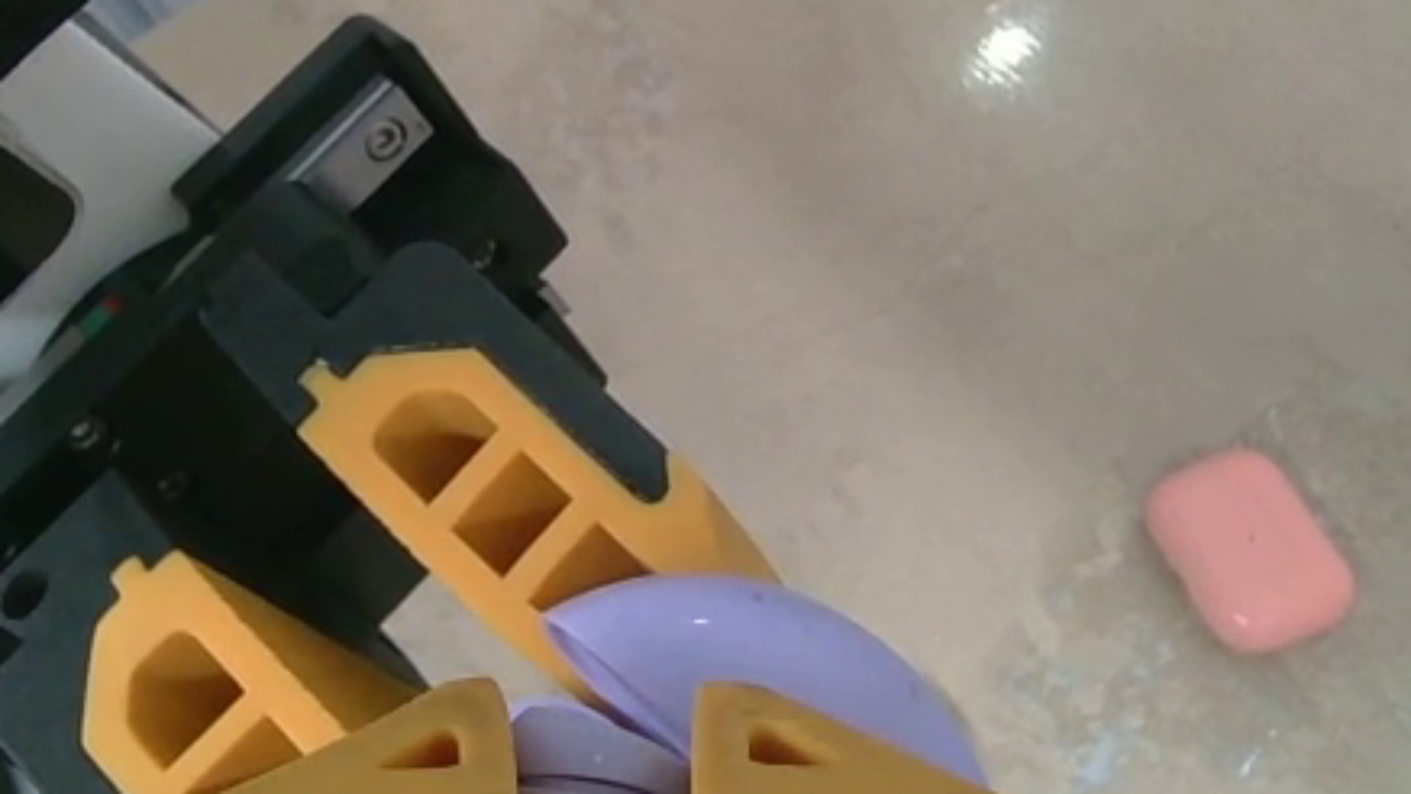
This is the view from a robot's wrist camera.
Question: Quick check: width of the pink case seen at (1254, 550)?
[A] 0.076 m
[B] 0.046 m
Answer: [B]

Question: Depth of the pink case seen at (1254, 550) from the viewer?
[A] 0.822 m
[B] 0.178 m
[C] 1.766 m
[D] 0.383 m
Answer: [D]

